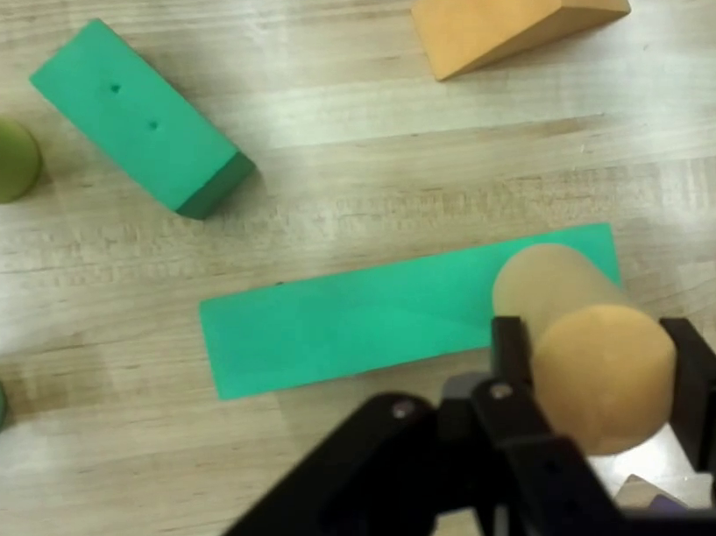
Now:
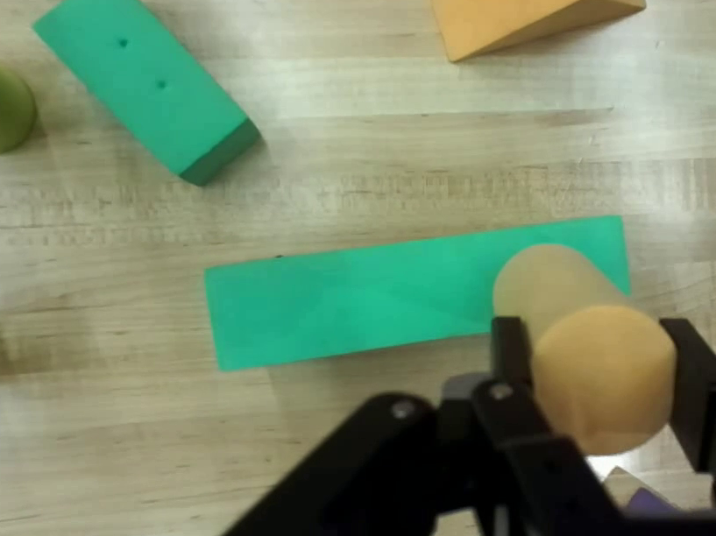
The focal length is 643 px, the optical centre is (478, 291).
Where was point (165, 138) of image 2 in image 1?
[160, 177]
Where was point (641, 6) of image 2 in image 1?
[625, 11]
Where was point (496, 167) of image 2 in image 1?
[490, 181]
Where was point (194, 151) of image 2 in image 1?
[188, 187]
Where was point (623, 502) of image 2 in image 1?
[640, 510]
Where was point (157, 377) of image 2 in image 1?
[169, 408]
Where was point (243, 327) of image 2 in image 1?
[239, 356]
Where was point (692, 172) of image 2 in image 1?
[690, 172]
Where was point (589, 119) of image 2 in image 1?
[580, 127]
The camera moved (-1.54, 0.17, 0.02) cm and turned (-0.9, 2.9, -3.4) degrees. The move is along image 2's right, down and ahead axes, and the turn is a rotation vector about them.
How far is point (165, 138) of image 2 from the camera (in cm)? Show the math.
Match in image 1: (160, 177)
Lens distortion: small
Corrected for the turn = (160, 177) rotated by (0.9, -2.9, 3.4) degrees = (125, 143)
Shift in x = 125 - 165 = -40 px
Pixels from centre = 125 - 478 = -353 px
Depth = (focal length · move right - pixels from centre · move ahead) / shift = (643 · (-1.54) - (-353) · 0.02) / (-40) = (-990.22 - (-7.06)) / (-40) = -983.16 / (-40) = 24.6 cm
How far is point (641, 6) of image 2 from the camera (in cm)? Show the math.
Match in image 1: (625, 11)
Lens distortion: small
Corrected for the turn = (625, 11) rotated by (0.9, -2.9, 3.4) degrees = (609, 10)
Shift in x = 609 - 641 = -32 px
Pixels from centre = 609 - 478 = 131 px
Depth = (focal length · move right - pixels from centre · move ahead) / shift = (643 · (-1.54) - 131 · 0.02) / (-32) = (-990.22 - 2.62) / (-32) = -992.84 / (-32) = 31.0 cm
